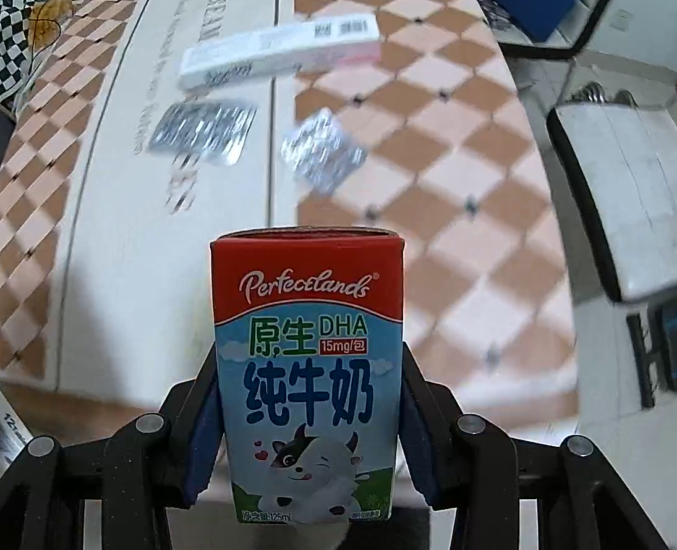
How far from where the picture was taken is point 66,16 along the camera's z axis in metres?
0.70

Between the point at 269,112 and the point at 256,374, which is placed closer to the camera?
the point at 256,374

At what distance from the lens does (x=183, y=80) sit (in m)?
0.34

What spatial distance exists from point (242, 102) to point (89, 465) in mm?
351

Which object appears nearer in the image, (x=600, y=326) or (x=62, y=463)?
(x=62, y=463)

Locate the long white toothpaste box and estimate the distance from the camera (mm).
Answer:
(279, 50), 334 mm

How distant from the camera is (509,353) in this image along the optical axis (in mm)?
261

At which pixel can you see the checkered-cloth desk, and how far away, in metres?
(467,266), 0.283 metres

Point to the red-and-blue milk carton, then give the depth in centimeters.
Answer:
(306, 377), 9.2 centimeters

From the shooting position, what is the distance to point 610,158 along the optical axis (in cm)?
64.2

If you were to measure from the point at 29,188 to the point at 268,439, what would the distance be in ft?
1.43

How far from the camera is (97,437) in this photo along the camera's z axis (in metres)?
0.25

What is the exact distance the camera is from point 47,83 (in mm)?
383

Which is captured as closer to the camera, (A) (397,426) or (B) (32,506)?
(B) (32,506)

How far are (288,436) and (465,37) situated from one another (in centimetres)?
42.9

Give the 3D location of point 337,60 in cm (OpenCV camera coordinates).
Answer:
(0.2, -22.0, 34.8)

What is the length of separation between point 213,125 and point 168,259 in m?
0.14

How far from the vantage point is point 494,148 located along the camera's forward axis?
0.31 m

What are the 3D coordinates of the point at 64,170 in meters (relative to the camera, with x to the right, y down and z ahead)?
(-0.296, -0.110, 0.325)

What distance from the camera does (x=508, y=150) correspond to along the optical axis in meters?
0.31
